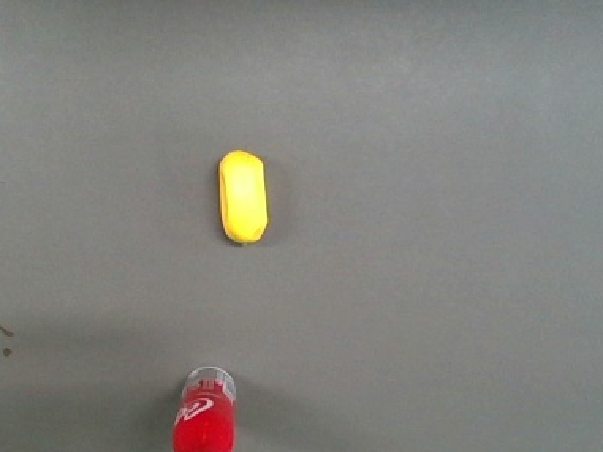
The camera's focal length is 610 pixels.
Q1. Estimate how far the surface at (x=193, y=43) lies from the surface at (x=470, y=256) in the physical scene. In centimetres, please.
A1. 33.1

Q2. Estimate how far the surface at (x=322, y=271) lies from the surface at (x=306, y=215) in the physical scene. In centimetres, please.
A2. 5.6

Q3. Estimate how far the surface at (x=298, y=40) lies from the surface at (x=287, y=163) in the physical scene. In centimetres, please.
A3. 11.1

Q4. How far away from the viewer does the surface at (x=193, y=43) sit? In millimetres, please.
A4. 557

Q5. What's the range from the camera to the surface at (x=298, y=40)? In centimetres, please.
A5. 56.7

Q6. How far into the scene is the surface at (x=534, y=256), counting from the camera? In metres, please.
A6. 0.618

